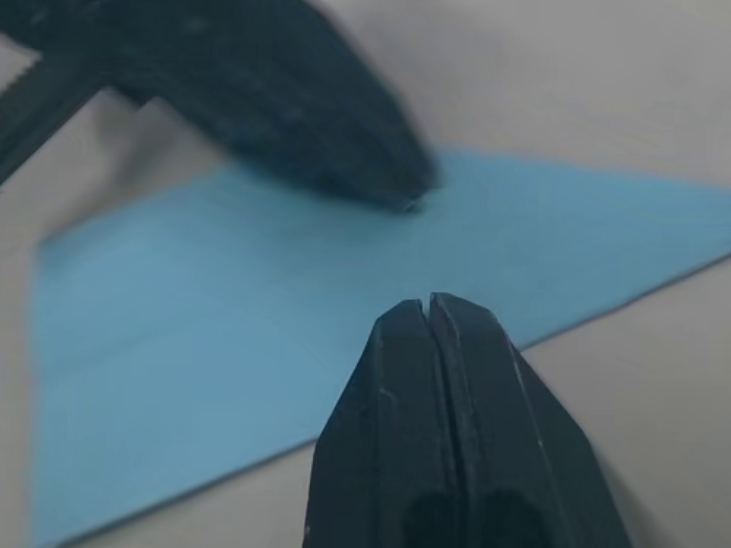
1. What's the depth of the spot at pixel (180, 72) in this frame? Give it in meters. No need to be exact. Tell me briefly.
The camera sees the spot at pixel (180, 72) at a depth of 0.11 meters.
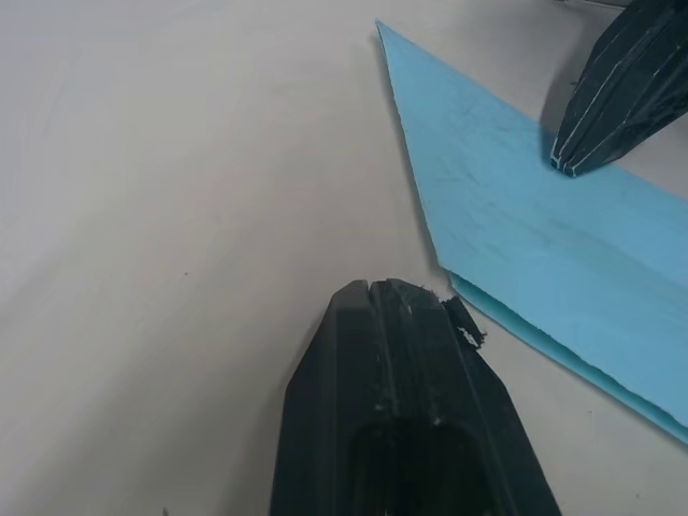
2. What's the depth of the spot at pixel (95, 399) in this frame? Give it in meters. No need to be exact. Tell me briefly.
The camera sees the spot at pixel (95, 399) at a depth of 0.08 meters.
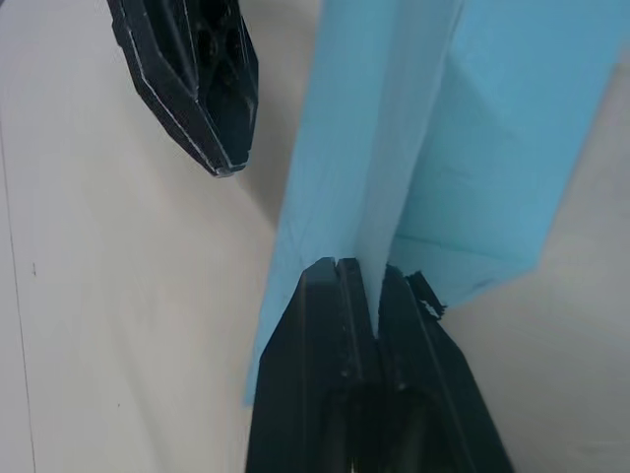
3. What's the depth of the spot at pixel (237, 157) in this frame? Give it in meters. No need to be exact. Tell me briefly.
The camera sees the spot at pixel (237, 157) at a depth of 0.10 meters.
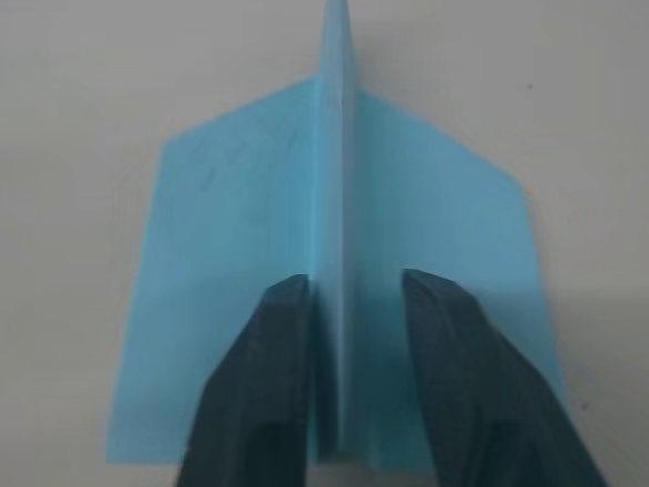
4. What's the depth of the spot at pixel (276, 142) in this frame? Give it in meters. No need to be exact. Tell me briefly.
The camera sees the spot at pixel (276, 142) at a depth of 0.12 meters.
